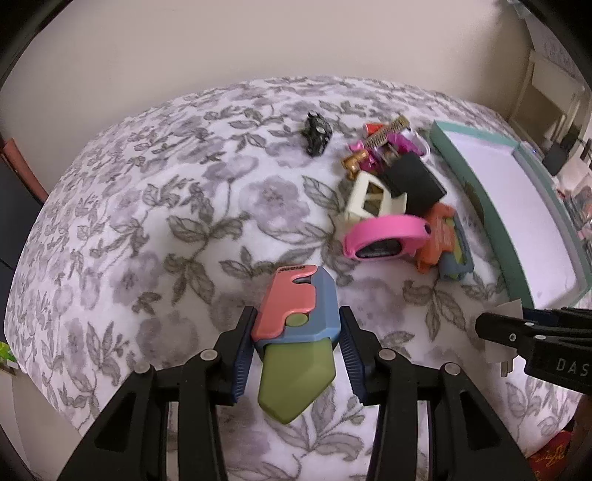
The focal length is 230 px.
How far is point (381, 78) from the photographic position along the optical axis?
0.376 meters

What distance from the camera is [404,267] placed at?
172 millimetres

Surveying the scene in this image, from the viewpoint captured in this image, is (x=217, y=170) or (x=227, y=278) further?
(x=217, y=170)

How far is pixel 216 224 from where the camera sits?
207 mm

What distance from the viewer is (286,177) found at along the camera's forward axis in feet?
0.754

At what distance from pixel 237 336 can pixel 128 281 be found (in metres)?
0.173

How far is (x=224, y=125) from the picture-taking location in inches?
11.84

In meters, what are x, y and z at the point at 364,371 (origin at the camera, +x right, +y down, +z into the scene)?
(0.025, 0.042, 0.071)

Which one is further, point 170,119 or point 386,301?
point 170,119

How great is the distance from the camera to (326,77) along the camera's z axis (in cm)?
38.5

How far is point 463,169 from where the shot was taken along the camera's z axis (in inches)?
7.81

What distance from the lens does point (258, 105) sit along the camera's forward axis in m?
0.328

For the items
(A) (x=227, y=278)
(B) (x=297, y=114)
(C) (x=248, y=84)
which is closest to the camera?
(A) (x=227, y=278)

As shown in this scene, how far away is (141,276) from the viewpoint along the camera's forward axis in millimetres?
186

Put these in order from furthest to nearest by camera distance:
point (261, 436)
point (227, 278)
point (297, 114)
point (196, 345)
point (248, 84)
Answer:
point (248, 84), point (297, 114), point (227, 278), point (196, 345), point (261, 436)

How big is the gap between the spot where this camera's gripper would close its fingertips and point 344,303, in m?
0.049

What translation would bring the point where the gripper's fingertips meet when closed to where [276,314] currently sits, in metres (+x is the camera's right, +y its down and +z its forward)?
(-0.008, -0.008, -0.031)

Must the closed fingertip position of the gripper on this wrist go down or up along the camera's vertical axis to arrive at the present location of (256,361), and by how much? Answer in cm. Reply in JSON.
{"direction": "down", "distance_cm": 4.1}

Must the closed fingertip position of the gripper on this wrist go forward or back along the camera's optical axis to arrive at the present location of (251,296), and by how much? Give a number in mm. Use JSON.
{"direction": "forward", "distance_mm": 40}

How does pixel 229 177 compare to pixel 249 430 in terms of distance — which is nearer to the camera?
pixel 249 430

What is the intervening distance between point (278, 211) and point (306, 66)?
0.419m

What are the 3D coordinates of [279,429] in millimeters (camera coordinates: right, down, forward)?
(-11, 119, 121)

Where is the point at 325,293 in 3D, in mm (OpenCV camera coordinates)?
(15, 19, 109)

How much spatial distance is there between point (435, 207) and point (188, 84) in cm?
60.7

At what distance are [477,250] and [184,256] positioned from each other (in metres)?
0.283

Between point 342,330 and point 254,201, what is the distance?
0.522 ft
